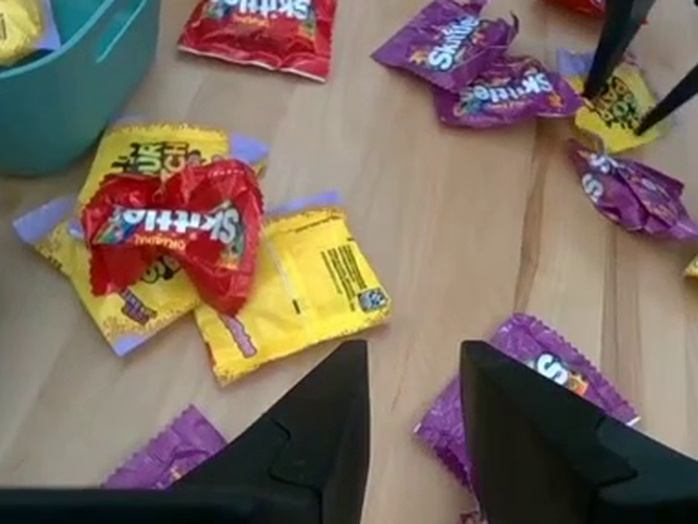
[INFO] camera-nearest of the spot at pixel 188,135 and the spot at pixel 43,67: The spot at pixel 43,67
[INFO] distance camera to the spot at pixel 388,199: 308 mm
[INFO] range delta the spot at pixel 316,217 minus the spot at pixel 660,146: -79 mm
